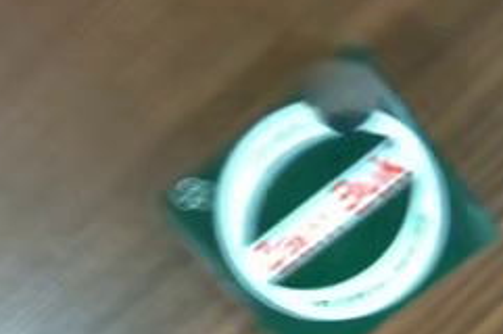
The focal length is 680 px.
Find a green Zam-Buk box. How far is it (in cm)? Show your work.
Pixel: (330, 218)
Edge pixels: (230, 287), (426, 137)
Apparent size = √((426 − 230)² + (287 − 137)²) = 247 px
Real size ≈ 6.3 cm
Distance = focal length × real size ÷ apparent size = 680 × 6.3 ÷ 247 = 17.3 cm
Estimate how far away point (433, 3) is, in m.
0.19
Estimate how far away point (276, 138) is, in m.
0.17
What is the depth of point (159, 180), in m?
0.20
